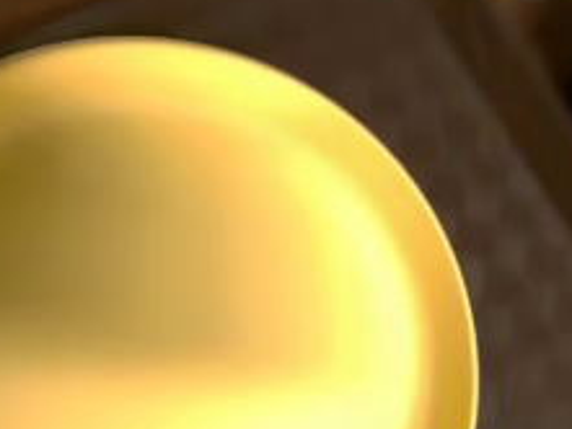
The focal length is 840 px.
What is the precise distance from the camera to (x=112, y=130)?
0.842 ft

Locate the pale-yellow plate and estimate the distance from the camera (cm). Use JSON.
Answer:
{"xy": [130, 355], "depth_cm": 23.9}

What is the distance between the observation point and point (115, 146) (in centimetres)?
25.6

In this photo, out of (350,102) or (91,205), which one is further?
(350,102)

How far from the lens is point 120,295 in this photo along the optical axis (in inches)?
9.61

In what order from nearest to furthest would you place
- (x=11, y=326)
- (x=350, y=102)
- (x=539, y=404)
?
(x=11, y=326), (x=539, y=404), (x=350, y=102)

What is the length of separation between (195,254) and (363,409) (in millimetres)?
68

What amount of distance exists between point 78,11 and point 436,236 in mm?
132

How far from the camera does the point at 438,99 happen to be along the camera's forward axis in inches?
11.19

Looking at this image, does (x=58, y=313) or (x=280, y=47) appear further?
(x=280, y=47)

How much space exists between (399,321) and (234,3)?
116 millimetres

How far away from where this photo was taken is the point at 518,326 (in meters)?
0.26

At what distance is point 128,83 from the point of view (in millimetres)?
256

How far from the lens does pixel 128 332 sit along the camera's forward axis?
0.24 meters

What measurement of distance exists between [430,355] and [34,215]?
125 millimetres

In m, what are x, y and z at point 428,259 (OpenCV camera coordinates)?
(0.043, 0.014, 0.258)

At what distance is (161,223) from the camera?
0.828 feet

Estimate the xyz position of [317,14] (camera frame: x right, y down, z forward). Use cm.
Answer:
(1.0, -6.5, 28.6)
